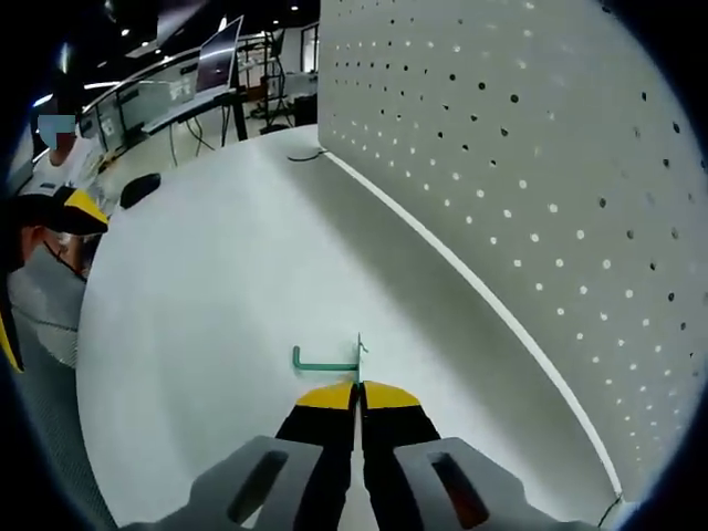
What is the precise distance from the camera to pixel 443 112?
0.456 ft

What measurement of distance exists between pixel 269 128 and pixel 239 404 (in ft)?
10.972

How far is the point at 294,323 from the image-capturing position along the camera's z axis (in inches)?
6.29

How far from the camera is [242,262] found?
192 millimetres

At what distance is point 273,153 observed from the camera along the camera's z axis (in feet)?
1.144

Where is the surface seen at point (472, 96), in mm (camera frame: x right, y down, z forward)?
(79, -121, 111)

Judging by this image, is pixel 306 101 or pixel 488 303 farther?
pixel 306 101

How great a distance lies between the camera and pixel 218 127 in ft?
8.382

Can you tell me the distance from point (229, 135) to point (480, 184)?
378.7 centimetres

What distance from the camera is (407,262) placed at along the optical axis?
0.202 metres

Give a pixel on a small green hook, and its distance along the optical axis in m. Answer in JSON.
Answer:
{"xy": [329, 366], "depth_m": 0.141}

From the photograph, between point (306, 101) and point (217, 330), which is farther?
point (306, 101)

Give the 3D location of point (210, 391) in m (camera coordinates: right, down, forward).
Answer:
(-0.099, 0.079, 0.120)

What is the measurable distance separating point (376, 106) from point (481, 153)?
5.03 inches

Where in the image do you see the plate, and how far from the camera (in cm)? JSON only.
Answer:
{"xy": [532, 167], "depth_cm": 10.3}

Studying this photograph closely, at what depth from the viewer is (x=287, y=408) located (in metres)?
0.121

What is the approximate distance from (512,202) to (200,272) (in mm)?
260

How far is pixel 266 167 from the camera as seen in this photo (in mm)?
311

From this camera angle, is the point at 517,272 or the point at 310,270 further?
the point at 310,270

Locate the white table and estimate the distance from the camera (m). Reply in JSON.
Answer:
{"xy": [199, 287], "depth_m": 0.172}
